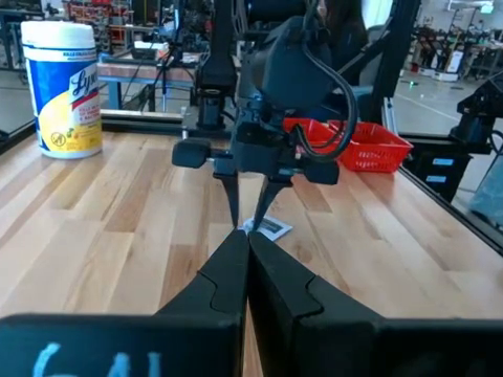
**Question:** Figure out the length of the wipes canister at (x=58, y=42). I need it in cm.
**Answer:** 20.8 cm or so.

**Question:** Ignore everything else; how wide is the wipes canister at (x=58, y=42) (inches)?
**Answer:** 4.1 in

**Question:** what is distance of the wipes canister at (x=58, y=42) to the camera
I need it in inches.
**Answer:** About 19.7 in.

